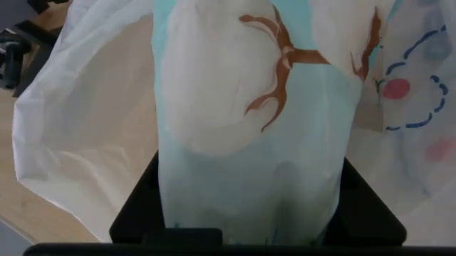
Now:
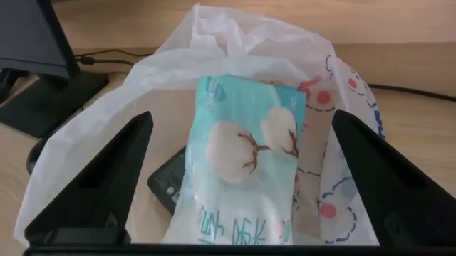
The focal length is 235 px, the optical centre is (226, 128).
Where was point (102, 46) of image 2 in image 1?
out of view
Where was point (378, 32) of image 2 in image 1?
out of view
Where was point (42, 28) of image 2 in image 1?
out of view
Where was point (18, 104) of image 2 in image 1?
[21, 79]
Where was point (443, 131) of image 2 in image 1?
out of view
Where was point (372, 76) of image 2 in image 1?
out of view
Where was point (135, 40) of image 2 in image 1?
out of view
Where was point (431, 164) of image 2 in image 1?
out of view
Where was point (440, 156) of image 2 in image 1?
out of view
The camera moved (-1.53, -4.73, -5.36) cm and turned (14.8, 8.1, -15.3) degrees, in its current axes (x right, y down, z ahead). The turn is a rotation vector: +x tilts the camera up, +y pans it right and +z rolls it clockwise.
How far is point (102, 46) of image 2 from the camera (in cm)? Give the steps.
In image 1: out of view, so can't triangulate
Depth by eye ≈ 55.1 cm
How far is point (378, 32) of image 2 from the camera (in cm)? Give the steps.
In image 1: out of view, so can't triangulate
Depth by eye ≈ 33.4 cm
